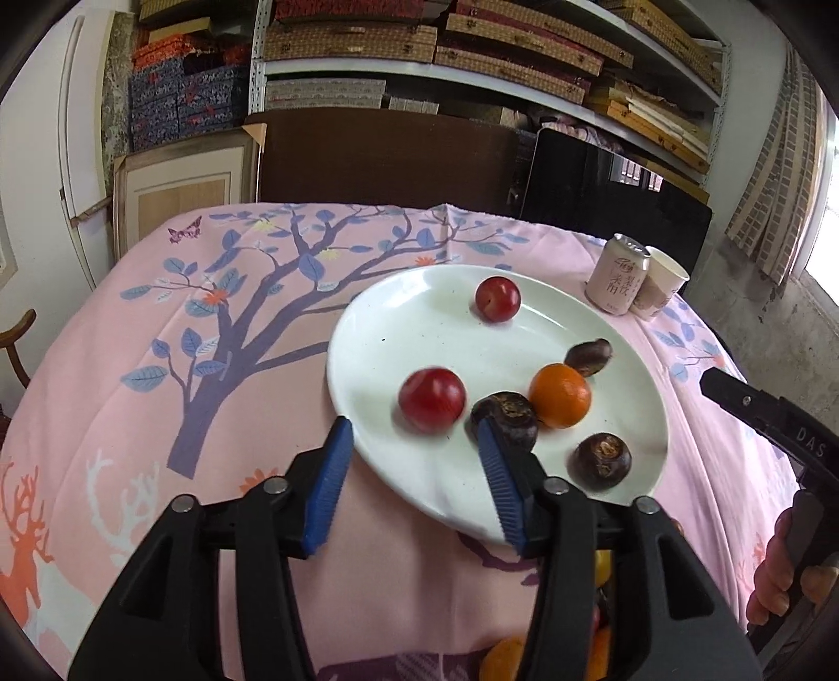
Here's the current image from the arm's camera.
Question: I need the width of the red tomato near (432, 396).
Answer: 3.7 centimeters

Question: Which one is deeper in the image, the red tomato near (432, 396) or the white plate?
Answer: The white plate

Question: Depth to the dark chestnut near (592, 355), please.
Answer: 23.2 centimeters

